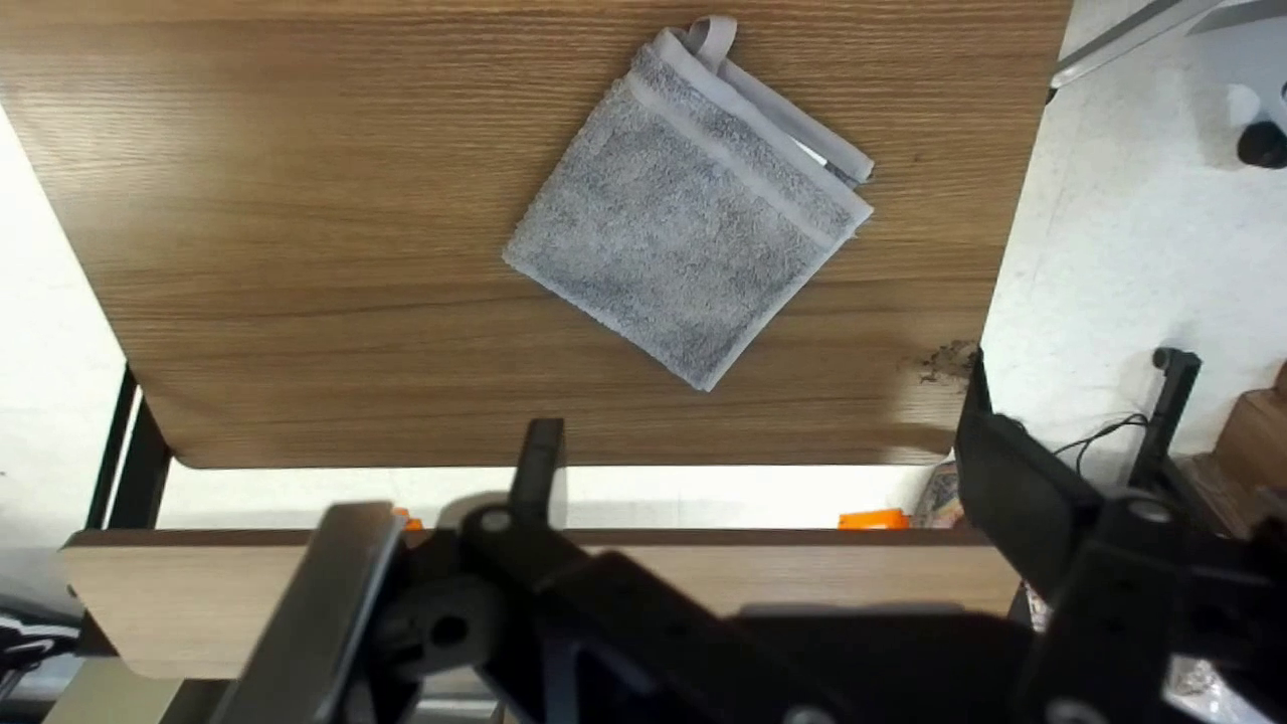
I'd like to know the width of the grey folded cloth located at column 689, row 215. Measure in inches. Write numbers in words.
Seven inches
What's the camera depth reading for the brown wood-grain desk located at column 303, row 303? Measure in inches. Write numbers in words.
Twenty-one inches
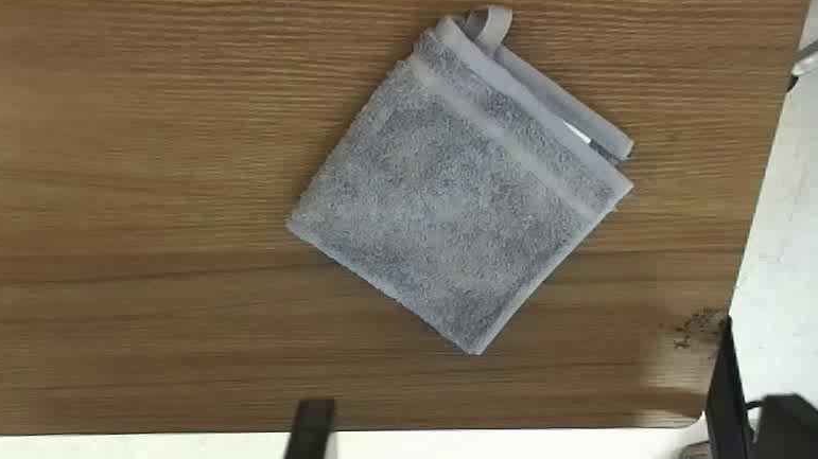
I'd like to know the width of the cloth located at column 460, row 186. Measure in inches. Write numbers in words.
Seven inches
What's the camera depth reading for the cloth located at column 460, row 186? Measure in inches. Write numbers in words.
Twenty-one inches
